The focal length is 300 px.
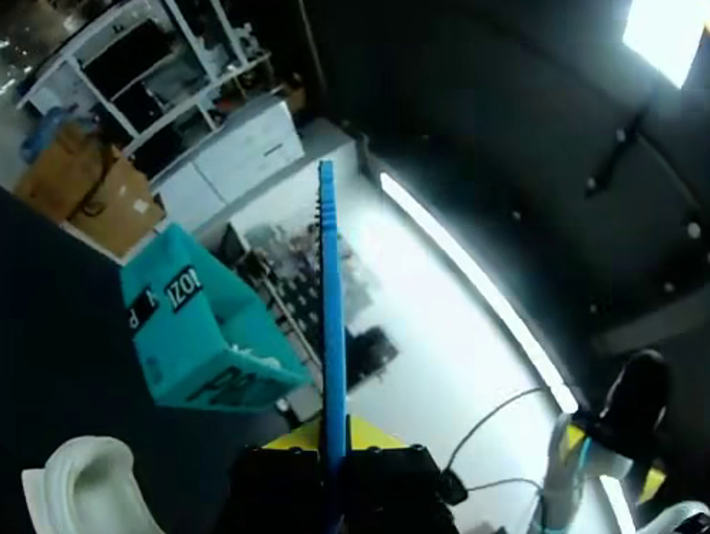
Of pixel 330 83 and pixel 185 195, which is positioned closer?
pixel 185 195

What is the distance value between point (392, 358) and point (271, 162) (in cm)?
244.8

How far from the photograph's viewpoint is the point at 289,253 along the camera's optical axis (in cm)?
352.3

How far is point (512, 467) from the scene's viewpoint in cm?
234.0

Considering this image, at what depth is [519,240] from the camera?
306.8 cm

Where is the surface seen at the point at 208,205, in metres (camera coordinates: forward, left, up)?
(3.055, 1.607, 0.718)

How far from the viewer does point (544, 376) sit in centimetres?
254.1

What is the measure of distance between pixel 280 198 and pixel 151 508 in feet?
11.841

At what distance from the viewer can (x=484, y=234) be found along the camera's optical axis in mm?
3160

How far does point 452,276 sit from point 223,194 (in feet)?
8.964

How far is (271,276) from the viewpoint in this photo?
311.7 centimetres

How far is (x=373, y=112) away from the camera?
3.808 m

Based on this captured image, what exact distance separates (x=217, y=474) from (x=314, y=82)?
416.7 cm

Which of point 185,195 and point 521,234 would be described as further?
point 521,234

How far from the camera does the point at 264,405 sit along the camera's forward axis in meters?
0.648

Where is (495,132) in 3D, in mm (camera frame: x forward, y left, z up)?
(2528, -1363, 1340)

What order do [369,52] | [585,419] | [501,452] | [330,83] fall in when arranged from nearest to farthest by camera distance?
[585,419] < [501,452] < [369,52] < [330,83]
